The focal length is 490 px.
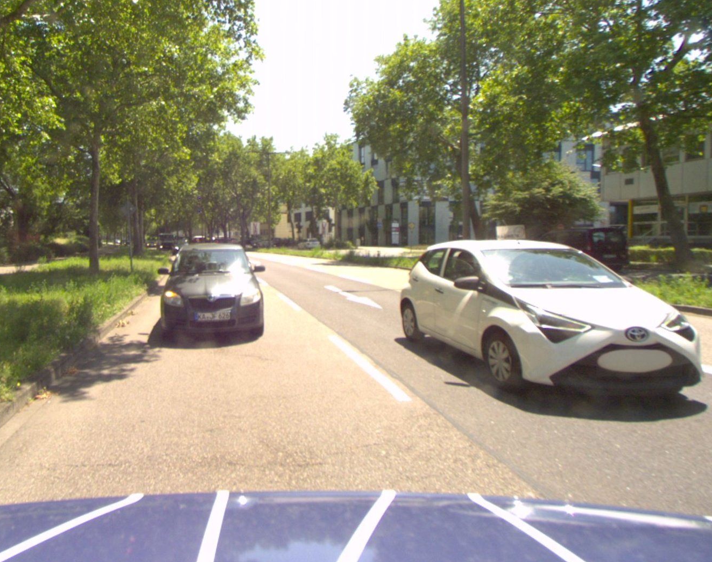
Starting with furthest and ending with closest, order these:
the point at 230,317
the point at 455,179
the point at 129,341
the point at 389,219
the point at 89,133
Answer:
the point at 389,219 > the point at 455,179 > the point at 89,133 > the point at 129,341 > the point at 230,317

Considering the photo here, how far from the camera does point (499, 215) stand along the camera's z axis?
50724mm

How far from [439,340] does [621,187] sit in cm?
3812

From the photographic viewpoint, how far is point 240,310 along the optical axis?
7012 mm

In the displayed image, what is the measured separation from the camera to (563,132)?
93.1ft

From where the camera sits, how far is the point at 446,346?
6370 millimetres

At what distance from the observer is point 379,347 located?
317 inches

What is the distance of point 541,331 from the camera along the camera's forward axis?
5421mm

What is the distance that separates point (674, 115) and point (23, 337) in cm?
2701

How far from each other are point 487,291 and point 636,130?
77.1 ft

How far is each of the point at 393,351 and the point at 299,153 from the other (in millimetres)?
70673

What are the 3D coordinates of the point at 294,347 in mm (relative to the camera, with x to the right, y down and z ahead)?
(-1022, 1041, 7728)

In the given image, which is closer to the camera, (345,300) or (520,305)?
(520,305)

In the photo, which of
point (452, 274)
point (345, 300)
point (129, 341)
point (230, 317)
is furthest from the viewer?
point (345, 300)

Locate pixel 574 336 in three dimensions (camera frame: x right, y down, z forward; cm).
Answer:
(193, 50, 540)

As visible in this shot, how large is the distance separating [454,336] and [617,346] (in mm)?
1467

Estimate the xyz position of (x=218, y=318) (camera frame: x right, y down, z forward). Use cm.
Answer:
(-212, 58, 726)

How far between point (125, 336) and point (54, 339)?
1874 mm

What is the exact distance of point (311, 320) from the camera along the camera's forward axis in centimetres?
1021

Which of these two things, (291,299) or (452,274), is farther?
(291,299)

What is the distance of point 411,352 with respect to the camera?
775 centimetres

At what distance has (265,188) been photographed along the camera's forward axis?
56.7 m

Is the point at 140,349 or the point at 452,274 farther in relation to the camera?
the point at 140,349
